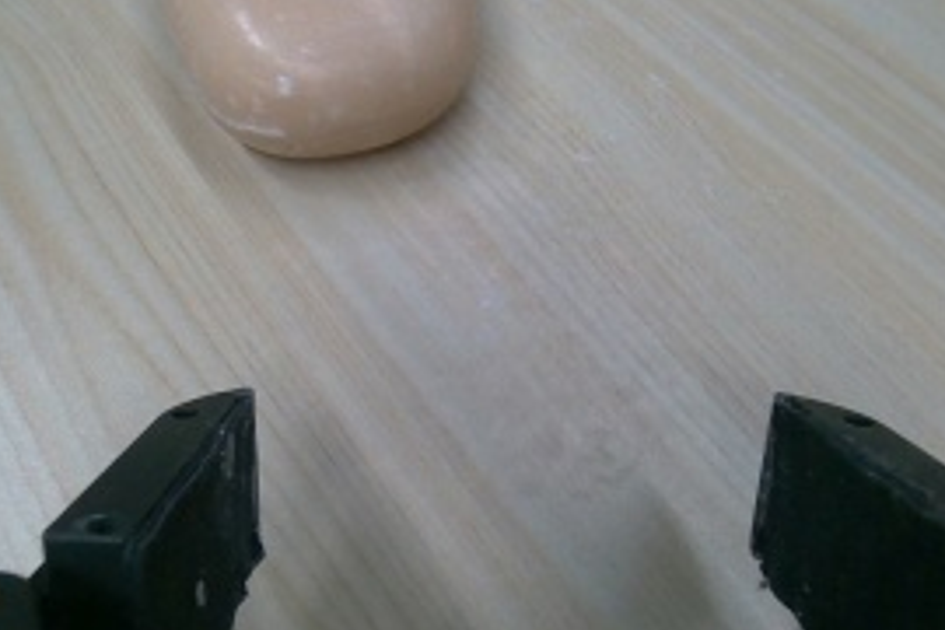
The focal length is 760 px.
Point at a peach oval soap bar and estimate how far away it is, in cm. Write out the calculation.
Location: (327, 43)
Opposite edges: (187, 59), (470, 59)
Size in pixels = 470 - 187 = 283 px
True size ~ 5.0 cm
Depth = focal length * true size / size in pixels = 760 * 5.0 / 283 = 13.4 cm
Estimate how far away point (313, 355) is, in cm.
13.1
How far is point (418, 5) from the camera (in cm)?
12.6
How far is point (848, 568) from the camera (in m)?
0.078
